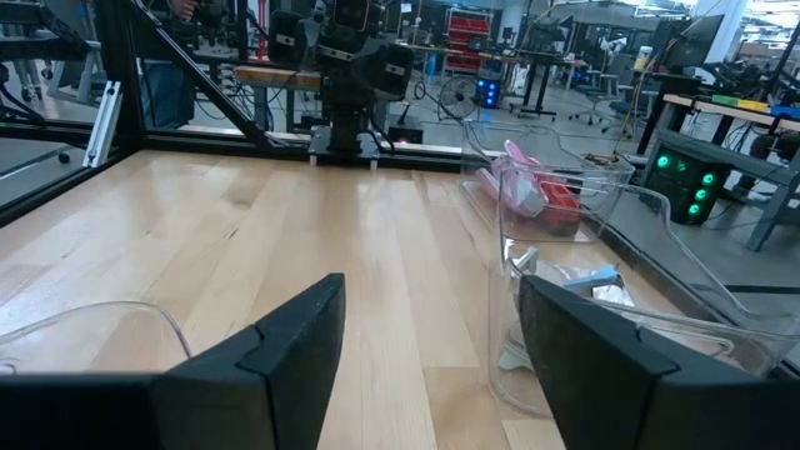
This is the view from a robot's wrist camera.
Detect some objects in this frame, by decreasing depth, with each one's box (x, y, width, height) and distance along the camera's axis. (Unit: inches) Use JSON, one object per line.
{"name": "office chair", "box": [569, 54, 62, 72], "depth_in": 169.2}
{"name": "black monitor", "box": [468, 36, 18, 15], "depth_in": 166.0}
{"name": "black monitor", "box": [529, 18, 37, 32], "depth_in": 164.1}
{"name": "office chair", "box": [601, 70, 58, 69], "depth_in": 149.5}
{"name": "black monitor", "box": [664, 15, 60, 53], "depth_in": 136.1}
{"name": "clear plastic bin", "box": [0, 302, 190, 73], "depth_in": 11.8}

